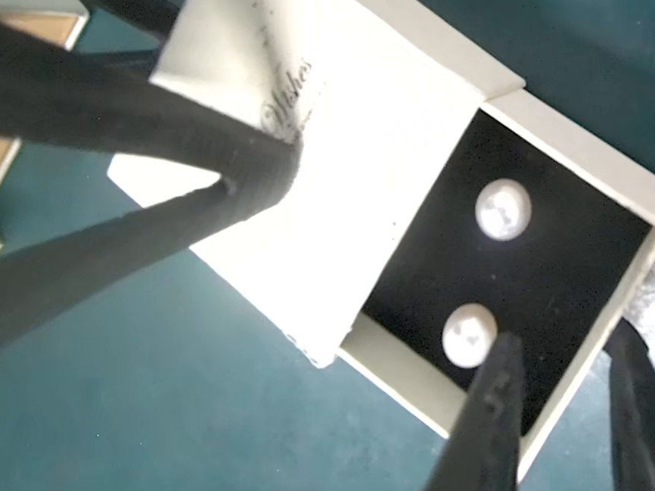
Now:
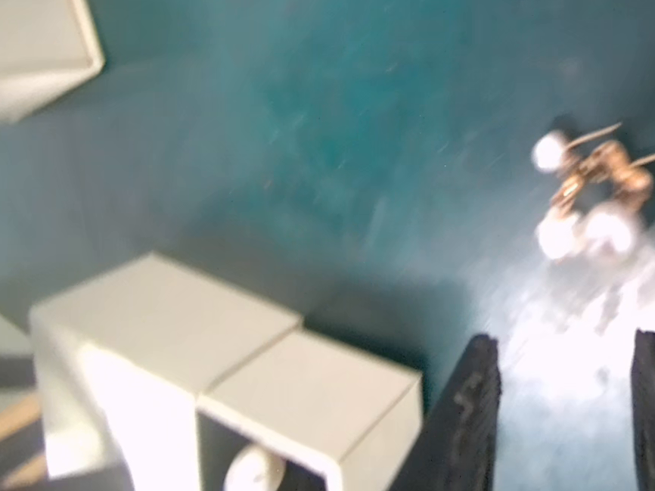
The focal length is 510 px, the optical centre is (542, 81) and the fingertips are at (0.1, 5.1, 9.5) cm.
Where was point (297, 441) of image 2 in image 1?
[612, 188]
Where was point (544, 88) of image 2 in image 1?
out of view
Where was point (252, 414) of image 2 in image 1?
[549, 142]
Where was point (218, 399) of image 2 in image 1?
[503, 112]
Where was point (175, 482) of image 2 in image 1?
[395, 181]
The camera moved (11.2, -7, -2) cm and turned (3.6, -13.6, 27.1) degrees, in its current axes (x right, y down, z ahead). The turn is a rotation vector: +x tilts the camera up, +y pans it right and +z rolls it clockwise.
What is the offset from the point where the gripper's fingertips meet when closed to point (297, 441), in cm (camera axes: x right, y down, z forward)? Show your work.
Match in image 1: (612, 188)
Lens distortion: small
With the camera's turn undone = (612, 188) rotated by (-3.6, 13.6, -27.1) degrees = (793, 153)
Parallax in x = 793 - 297 = 496 px
Pixels from centre = 793 - 542 = 251 px
Depth = (focal length · move right - pixels from centre · move ahead) / parallax = (510 · 11.2 - 251 · (-2)) / 496 = (5712 - (-502)) / 496 = 6214 / 496 = 12.5 cm
Right of the camera ≈ -6.0 cm
Down from the camera ≈ 8.3 cm
Offset = (right, down, depth) - fingertips = (-6.0, 8.3, 12.5) - (0.1, 5.1, 9.5) = (-6.1, 3.2, 3.0) cm
Would closing now pinch that exact spot? no
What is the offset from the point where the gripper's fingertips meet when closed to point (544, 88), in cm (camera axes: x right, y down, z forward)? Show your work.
Match in image 1: out of view, so can't triangulate
Depth ≈ 12.3 cm
Right of the camera = (x - centre x) · depth / focal length = (544 - 542) · 12.3 / 510 = 0.0 cm
Down from the camera = (y - centre y) · depth / focal length = (88 - 81) · 12.3 / 510 = 0.2 cm
Offset = (right, down, depth) - fingertips = (0.0, 0.2, 12.3) - (0.1, 5.1, 9.5) = (-0.1, -4.9, 2.8) cm
Would closing now pinch that exact spot? no
